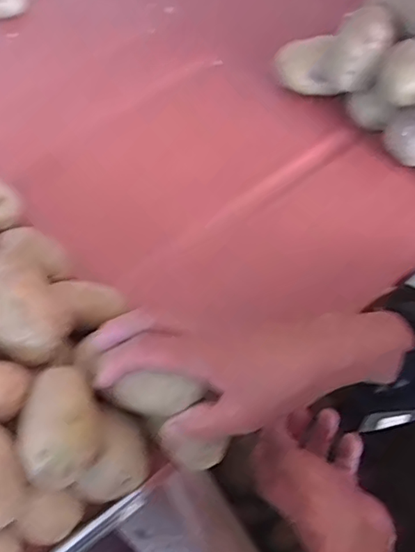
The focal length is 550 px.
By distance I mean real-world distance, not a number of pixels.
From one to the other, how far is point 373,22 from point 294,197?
182mm

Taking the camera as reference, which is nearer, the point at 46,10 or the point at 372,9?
the point at 372,9

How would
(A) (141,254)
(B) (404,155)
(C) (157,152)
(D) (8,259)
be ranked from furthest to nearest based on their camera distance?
(A) (141,254) → (C) (157,152) → (B) (404,155) → (D) (8,259)

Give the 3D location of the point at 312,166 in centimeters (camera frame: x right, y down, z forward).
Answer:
(10.0, -10.4, 53.1)

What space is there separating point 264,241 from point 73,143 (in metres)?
0.260

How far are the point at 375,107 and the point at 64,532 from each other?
465 millimetres

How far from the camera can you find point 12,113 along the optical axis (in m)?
0.662

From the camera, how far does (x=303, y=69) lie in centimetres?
58.0

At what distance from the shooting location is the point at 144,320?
0.380 meters

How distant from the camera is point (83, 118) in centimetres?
64.6

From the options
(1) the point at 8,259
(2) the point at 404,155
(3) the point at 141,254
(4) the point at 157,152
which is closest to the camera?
(1) the point at 8,259

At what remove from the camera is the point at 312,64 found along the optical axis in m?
0.572

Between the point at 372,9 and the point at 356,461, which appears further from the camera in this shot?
the point at 372,9

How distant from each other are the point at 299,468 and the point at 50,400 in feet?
0.543

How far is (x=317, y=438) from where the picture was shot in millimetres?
443

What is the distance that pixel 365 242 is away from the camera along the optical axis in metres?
0.540

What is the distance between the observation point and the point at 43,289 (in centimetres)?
41.2

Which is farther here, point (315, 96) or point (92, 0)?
point (92, 0)

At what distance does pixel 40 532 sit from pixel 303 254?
0.372 meters

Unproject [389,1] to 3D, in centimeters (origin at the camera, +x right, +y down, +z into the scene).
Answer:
(18.0, -27.1, 55.8)

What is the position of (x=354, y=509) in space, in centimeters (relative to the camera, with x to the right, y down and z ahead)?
(9.2, 14.7, 34.1)

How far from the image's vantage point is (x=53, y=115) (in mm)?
654

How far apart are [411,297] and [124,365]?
66.1cm
